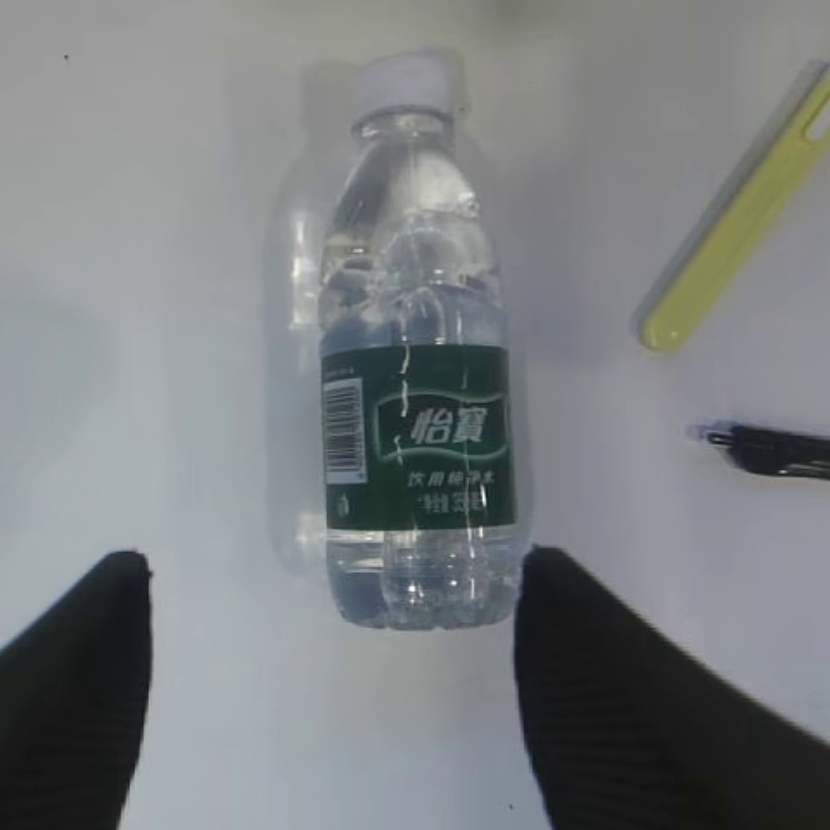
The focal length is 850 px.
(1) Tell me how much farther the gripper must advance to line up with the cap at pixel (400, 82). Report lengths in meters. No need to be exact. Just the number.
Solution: 0.19
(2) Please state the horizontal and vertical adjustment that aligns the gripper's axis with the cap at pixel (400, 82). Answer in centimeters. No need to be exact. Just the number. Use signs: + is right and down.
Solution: (2, -7)
